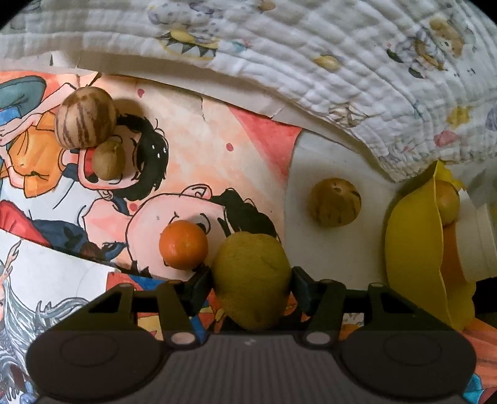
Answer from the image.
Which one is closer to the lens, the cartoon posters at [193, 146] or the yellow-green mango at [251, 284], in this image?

The yellow-green mango

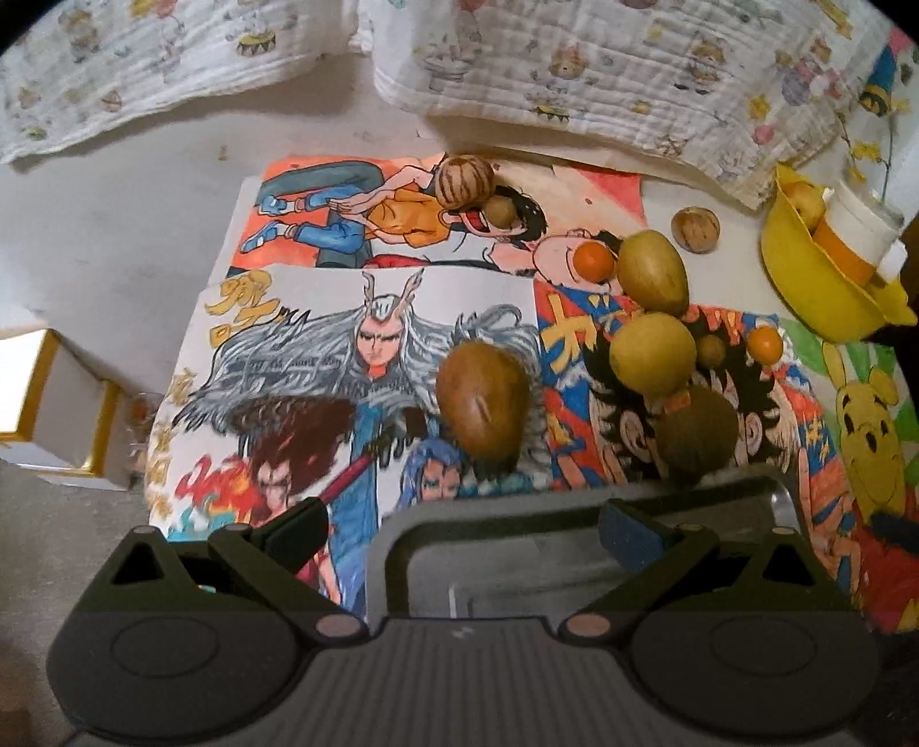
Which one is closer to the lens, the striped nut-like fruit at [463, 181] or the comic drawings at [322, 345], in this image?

The comic drawings

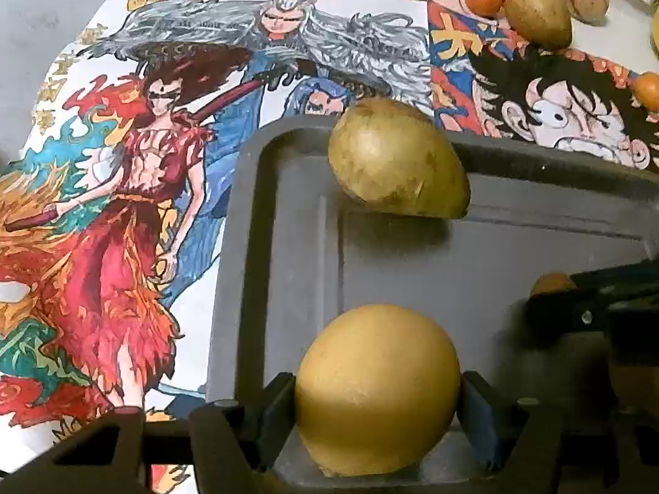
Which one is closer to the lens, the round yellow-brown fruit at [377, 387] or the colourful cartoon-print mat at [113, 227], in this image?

The round yellow-brown fruit

